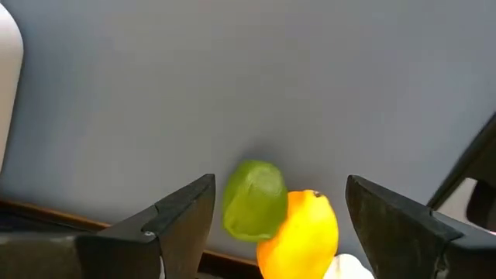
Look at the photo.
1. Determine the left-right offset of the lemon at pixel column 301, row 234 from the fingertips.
2.4 cm to the right
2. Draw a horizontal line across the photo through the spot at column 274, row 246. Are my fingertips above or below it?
Above
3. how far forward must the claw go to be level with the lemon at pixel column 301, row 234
About 4.2 cm
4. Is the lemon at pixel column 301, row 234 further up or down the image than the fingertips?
Down
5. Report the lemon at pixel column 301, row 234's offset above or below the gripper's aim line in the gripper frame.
6.1 cm down
